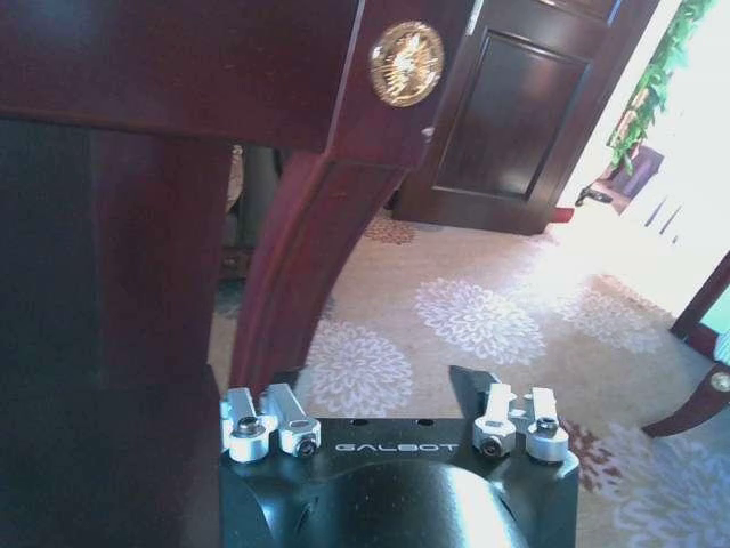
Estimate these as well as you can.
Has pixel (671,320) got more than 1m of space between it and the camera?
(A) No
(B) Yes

B

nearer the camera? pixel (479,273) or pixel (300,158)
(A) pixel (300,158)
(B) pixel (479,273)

A

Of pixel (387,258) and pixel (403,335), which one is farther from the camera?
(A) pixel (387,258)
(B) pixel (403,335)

A

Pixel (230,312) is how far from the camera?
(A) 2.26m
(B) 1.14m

B

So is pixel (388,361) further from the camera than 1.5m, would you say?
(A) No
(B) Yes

A

